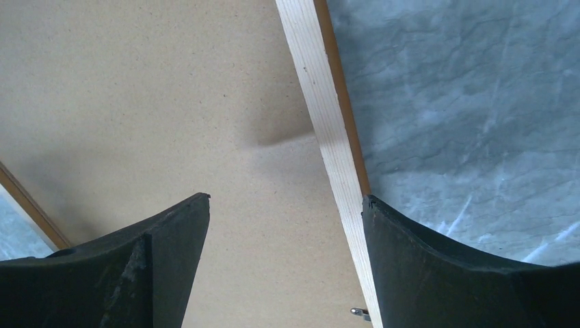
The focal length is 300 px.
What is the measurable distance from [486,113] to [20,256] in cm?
55.9

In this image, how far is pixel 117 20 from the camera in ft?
0.538

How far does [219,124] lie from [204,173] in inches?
1.63

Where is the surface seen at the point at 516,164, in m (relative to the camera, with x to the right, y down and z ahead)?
(0.104, 0.001, 0.138)

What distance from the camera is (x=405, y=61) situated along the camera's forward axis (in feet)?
0.428

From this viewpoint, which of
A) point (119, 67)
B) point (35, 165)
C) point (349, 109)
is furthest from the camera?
point (35, 165)

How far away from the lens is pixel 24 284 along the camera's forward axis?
0.049m

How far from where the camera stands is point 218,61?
157 mm

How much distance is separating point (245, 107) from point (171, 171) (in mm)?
83

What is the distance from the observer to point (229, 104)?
0.168 metres

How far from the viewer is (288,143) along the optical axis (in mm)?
169

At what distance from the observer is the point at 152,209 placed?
0.784ft

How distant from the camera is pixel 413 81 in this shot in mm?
134

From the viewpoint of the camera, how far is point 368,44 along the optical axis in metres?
0.132

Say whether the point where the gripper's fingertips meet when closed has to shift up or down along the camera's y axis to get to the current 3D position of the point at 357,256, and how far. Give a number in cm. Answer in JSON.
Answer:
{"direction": "down", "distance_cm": 3.9}

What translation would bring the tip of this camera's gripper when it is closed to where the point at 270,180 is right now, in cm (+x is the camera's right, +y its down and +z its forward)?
(-1.0, -0.8, 3.7)

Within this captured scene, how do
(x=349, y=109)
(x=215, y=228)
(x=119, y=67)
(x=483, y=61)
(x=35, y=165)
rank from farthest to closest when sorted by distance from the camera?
(x=35, y=165) → (x=215, y=228) → (x=119, y=67) → (x=349, y=109) → (x=483, y=61)

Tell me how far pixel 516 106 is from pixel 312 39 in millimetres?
92

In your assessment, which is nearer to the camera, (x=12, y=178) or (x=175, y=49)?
(x=175, y=49)

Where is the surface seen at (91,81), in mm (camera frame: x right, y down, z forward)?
(-134, -53, 193)

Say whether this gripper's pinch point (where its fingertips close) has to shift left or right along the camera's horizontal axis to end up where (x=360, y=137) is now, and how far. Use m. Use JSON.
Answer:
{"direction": "right", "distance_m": 0.040}

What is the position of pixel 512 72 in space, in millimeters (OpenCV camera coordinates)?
(89, -37, 120)

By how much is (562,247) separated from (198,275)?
0.846 feet

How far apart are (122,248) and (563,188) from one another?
0.182 metres

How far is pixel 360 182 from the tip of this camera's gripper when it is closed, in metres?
0.042

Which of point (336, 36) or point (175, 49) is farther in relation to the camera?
point (175, 49)

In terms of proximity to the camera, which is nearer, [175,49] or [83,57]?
[175,49]
